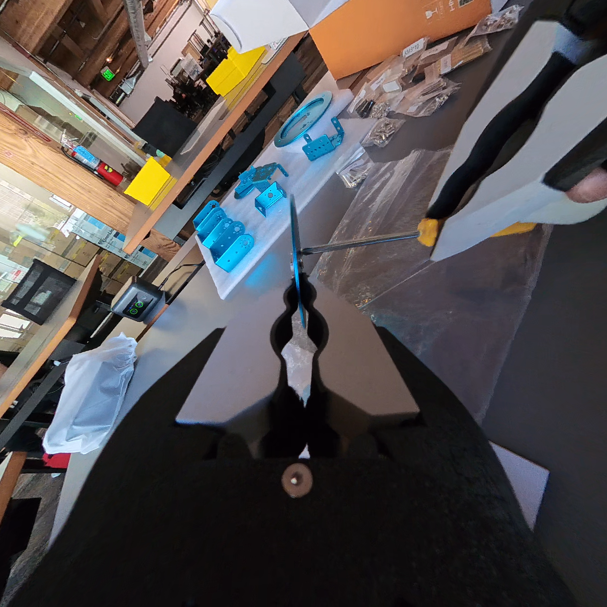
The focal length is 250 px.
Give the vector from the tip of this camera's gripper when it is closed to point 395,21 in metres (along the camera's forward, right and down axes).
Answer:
(0.181, 0.120, -0.355)

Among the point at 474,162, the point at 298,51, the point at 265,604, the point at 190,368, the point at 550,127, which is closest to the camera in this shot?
the point at 265,604

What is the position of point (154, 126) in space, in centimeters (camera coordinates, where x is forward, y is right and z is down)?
(176.8, -103.3, -123.1)

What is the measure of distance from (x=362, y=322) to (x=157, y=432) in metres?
0.073

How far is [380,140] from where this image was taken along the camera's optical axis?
0.973 feet

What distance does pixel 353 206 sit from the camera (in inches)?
10.81

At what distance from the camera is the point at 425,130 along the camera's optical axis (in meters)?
0.261

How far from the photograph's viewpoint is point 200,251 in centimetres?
51.3

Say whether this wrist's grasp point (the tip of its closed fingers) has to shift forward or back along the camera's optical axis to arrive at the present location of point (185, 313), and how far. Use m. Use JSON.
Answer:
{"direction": "forward", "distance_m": 0.259}

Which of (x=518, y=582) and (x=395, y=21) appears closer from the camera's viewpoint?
(x=518, y=582)

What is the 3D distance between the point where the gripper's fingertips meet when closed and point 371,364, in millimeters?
83

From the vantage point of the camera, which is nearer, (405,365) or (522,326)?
(405,365)

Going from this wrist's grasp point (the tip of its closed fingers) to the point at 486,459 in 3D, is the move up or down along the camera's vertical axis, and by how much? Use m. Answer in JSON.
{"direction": "down", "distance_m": 0.049}

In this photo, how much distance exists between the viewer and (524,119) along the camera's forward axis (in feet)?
0.401

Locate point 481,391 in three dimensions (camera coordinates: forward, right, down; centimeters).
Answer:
(13.7, 9.5, 4.8)

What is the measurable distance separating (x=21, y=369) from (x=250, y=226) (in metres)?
1.718

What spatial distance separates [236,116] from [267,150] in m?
0.668

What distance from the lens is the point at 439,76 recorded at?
0.281 meters

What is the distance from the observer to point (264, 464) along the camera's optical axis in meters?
0.052

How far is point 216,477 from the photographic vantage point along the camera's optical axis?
0.164ft

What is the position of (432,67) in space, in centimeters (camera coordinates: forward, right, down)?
(29.6, 14.9, -27.4)

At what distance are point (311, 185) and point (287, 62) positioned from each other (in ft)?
3.436

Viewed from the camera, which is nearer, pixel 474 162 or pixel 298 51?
pixel 474 162

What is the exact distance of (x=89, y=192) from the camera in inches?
76.89

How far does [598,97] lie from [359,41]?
1.463 feet

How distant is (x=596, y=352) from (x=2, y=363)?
3608 millimetres

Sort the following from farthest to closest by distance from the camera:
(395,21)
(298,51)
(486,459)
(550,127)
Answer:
(298,51)
(395,21)
(550,127)
(486,459)
